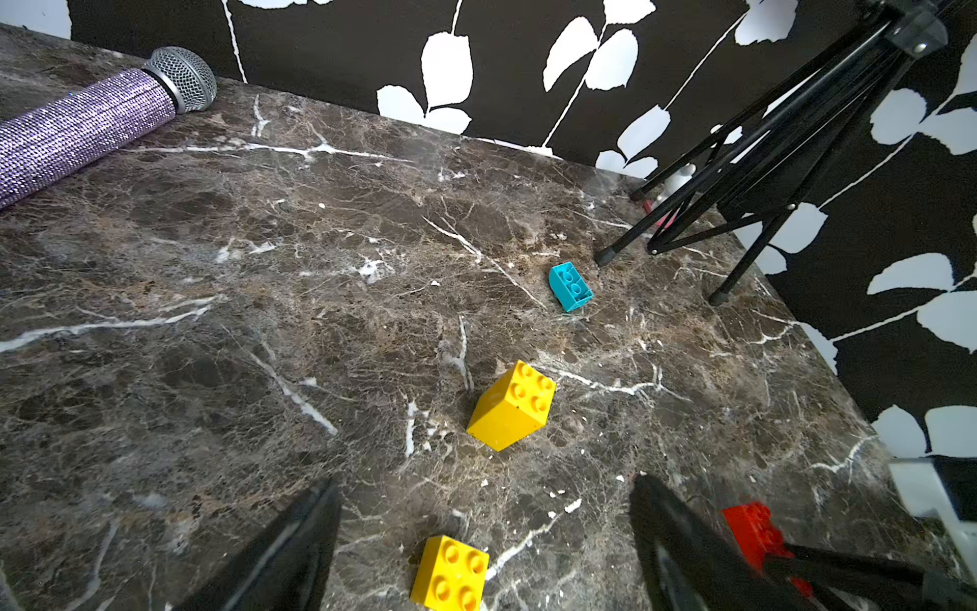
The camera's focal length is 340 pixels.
### Tell me which is closer to the gripper: the tall yellow lego brick near <510, 414> or the glittery purple microphone near <86, 113>.
The tall yellow lego brick

### Project the fingertip-to-blue brick near <568, 285> vector onto the approach axis: how long is it?
Roughly 29 centimetres

### Left/right offset of the blue brick near <568, 285> with respect to the end effector?
Right by 10 centimetres

